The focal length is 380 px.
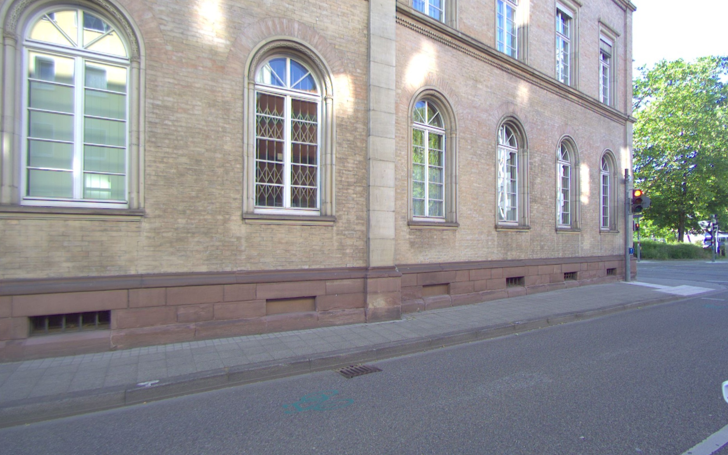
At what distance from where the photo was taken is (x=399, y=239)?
25.4 feet

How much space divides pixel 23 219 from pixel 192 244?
6.29ft

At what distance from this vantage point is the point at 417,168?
852cm

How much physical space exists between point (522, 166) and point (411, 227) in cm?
454

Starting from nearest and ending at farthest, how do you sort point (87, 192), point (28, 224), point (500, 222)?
point (28, 224) < point (87, 192) < point (500, 222)

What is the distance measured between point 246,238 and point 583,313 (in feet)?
23.3

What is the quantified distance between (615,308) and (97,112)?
1082 centimetres

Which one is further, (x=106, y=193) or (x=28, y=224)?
(x=106, y=193)

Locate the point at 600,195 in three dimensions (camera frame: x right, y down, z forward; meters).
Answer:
(8.96, -1.15, 14.31)

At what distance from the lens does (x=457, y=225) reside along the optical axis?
28.9 ft

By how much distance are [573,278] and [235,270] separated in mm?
10443

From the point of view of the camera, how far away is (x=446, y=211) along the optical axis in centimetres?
874

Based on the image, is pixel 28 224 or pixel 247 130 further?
pixel 247 130

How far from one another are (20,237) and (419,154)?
6.92m

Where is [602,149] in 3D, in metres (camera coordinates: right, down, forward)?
(8.56, -2.69, 13.60)

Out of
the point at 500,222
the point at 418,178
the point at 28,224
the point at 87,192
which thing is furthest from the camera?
the point at 500,222

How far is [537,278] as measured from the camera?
10696 millimetres

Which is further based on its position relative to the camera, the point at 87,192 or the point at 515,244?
the point at 515,244

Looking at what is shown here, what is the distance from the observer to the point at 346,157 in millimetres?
6823

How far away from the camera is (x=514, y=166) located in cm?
1062

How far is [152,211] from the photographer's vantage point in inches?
214

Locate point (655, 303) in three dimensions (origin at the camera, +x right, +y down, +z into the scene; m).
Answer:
(7.27, 1.82, 9.41)

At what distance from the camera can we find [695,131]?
2702 cm
